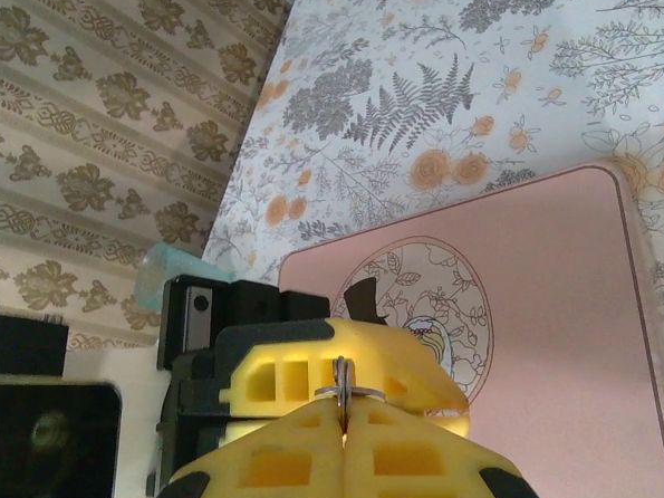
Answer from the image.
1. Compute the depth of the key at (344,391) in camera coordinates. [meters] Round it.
0.09 meters
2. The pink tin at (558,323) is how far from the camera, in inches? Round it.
8 inches
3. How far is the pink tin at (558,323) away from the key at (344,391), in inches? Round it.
6 inches
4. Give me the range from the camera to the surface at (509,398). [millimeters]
200 millimeters
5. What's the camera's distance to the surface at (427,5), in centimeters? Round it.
46 centimeters
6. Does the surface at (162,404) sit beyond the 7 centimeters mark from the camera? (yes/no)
yes
